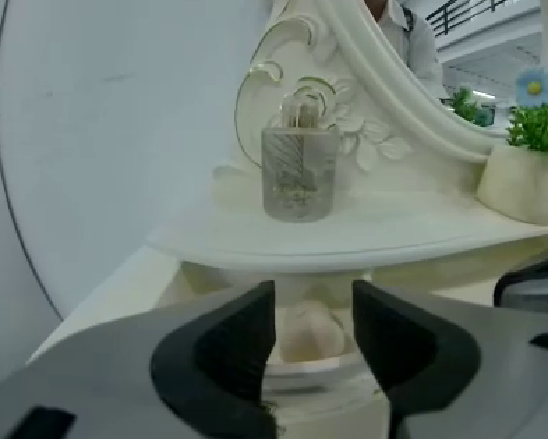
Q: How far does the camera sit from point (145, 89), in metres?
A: Around 0.246 m
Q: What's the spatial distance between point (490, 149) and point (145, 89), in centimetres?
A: Around 48.0 cm
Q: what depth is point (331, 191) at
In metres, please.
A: Around 0.180 m
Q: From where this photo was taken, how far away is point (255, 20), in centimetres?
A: Around 17.8 cm
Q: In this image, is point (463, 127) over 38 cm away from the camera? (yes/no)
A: No
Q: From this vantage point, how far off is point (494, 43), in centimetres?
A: Around 130.6 cm
